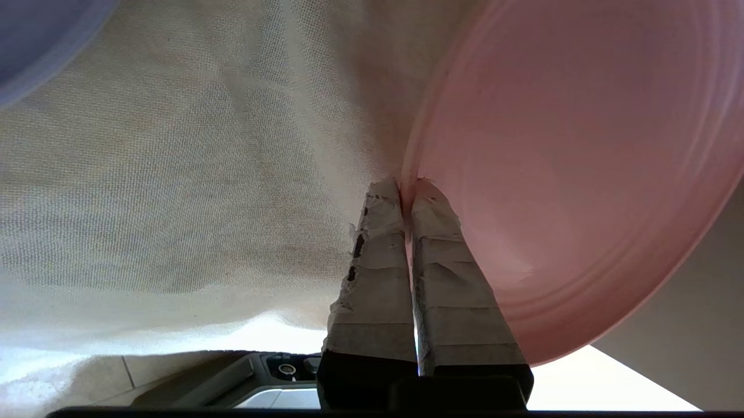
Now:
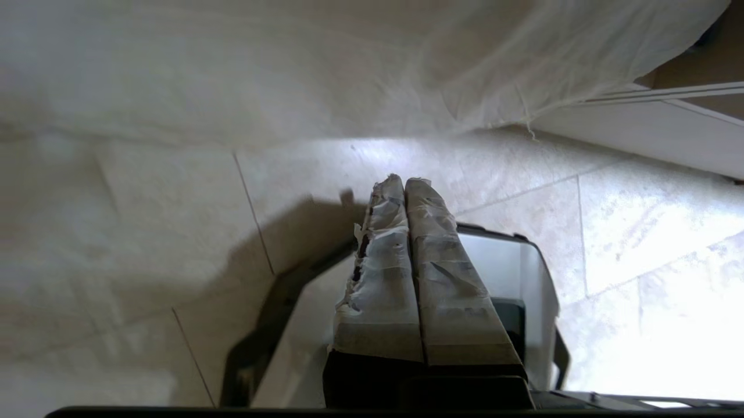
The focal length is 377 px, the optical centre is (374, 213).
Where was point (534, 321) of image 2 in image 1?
out of view
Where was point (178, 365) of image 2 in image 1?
out of view
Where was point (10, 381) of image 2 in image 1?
out of view
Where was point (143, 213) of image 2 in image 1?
out of view
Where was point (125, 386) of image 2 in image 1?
out of view
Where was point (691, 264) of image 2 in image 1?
hidden
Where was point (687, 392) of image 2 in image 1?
out of view
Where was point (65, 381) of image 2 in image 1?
out of view
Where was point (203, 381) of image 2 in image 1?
out of view
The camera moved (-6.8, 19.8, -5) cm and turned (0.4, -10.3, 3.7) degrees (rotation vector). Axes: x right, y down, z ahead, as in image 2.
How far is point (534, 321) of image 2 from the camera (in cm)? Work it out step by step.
Match in image 1: out of view, so can't triangulate
Estimated depth ≈ 60.6 cm
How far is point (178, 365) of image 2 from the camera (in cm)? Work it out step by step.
Match in image 1: out of view, so can't triangulate
Estimated depth ≈ 70.4 cm
